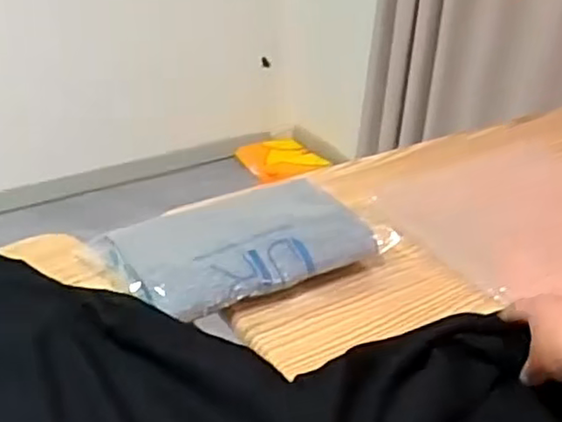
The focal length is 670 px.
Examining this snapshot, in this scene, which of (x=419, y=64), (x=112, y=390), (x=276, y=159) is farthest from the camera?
(x=276, y=159)

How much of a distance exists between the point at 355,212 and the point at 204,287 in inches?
7.99

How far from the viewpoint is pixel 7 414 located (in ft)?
1.580

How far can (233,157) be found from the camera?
258.7 cm

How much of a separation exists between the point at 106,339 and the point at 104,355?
0.064ft

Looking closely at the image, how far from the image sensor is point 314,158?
258.6 cm

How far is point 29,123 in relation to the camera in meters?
2.451

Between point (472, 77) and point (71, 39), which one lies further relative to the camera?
point (71, 39)

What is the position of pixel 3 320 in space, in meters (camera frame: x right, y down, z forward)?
(-0.240, 0.095, 0.572)

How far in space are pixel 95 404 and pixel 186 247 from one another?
0.631ft

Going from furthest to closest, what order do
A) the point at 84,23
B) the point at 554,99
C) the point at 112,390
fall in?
the point at 84,23 → the point at 554,99 → the point at 112,390

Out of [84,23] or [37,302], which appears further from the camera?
[84,23]

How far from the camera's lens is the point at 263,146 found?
8.456ft

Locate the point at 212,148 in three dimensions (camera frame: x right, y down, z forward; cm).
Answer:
(-26.3, -24.0, 256.3)

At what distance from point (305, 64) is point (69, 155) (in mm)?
926

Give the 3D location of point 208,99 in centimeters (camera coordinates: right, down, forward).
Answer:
(-27.3, -41.7, 250.1)

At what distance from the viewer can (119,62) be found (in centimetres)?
239.2

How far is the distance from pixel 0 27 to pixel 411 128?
1.466m

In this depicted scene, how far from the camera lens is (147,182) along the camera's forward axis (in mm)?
2560

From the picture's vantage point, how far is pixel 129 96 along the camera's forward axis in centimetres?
242.9

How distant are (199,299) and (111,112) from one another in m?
1.976

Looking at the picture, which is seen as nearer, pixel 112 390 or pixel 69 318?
pixel 112 390

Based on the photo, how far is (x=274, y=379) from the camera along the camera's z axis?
1.721 feet
